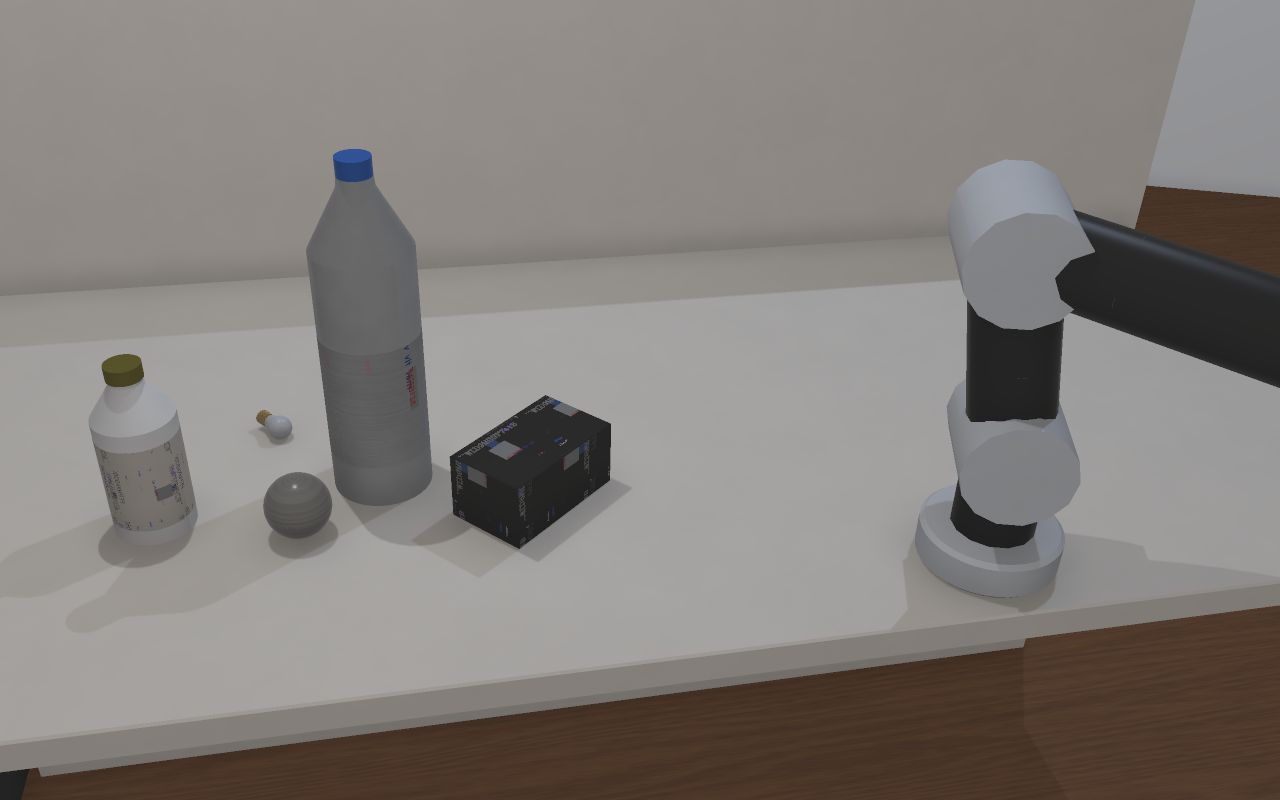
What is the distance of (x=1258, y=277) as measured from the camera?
0.83 meters

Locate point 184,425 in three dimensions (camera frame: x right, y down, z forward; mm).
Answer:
(-441, 25, 1200)

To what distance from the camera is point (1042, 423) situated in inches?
37.51

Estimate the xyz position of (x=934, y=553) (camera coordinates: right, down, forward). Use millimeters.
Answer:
(246, 128, 1035)

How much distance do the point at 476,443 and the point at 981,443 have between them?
1.388ft

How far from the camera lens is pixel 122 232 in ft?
4.59

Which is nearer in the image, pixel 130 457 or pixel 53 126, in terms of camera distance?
pixel 130 457

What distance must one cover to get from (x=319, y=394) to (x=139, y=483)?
0.27 meters

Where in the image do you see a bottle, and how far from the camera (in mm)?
(141, 456), 1001 mm

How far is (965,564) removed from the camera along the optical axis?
1013mm

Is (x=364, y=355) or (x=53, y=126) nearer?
(x=364, y=355)

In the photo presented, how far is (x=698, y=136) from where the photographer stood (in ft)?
4.86

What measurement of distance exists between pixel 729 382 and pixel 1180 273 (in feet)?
1.77

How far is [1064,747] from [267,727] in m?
1.40

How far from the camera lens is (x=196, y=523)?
3.523 ft

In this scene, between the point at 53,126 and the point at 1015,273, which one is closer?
the point at 1015,273

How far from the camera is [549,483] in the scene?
3.478 feet

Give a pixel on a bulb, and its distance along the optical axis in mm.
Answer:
(275, 424), 1171 mm

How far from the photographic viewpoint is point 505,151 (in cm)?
144.0
